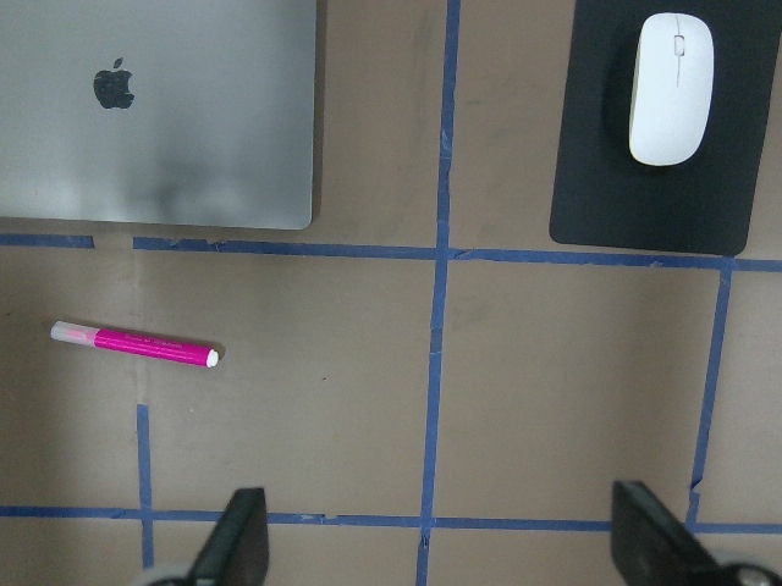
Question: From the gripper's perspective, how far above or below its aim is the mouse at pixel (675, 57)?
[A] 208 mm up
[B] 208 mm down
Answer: A

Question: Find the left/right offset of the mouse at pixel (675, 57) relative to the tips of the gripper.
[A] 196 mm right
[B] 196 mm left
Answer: A

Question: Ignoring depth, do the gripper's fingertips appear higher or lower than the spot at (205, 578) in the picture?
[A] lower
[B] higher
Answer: B

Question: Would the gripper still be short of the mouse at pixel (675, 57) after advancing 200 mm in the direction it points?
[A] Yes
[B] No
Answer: A

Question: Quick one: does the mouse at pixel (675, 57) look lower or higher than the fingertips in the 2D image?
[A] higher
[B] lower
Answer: A

